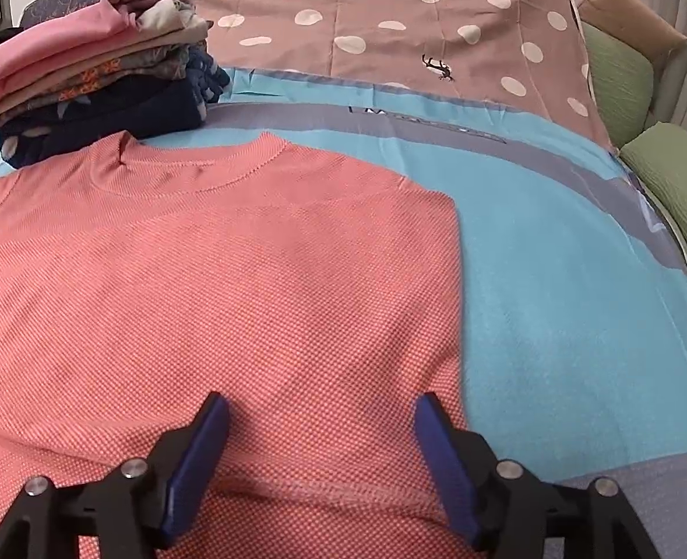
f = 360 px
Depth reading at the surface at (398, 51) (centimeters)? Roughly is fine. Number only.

68

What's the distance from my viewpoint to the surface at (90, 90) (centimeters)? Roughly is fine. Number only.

21

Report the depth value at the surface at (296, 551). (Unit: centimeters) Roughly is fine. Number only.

8

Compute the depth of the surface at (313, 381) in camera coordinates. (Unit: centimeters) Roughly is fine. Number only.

11

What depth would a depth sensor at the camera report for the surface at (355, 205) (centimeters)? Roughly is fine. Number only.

19

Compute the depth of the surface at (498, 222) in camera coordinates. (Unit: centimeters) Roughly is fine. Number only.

21

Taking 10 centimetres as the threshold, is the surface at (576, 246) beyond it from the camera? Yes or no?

Yes.

